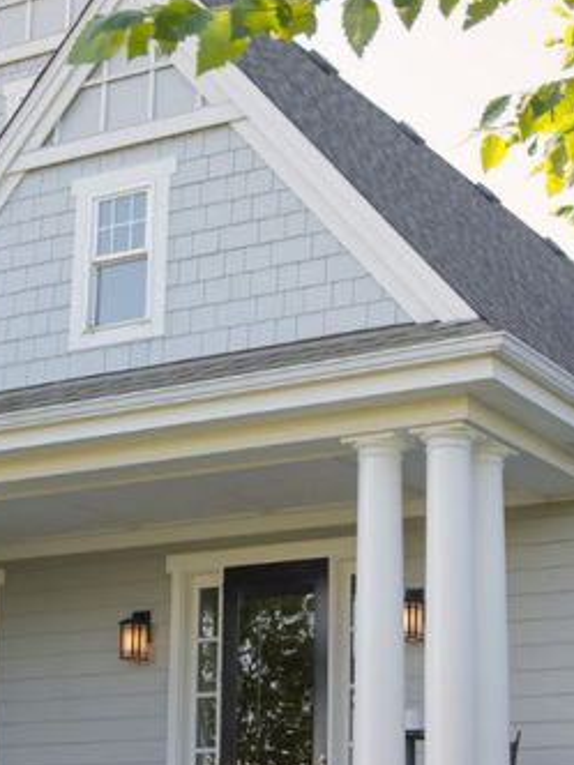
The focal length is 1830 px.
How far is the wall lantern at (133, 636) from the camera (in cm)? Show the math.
Opposite edges: (135, 610), (135, 663)
Real size ≈ 40.5 cm
Size in pixels = 663 - 610 = 53 px
Distance = focal length * real size / size in pixels = 1830 * 40.5 / 53 = 1398.4 cm
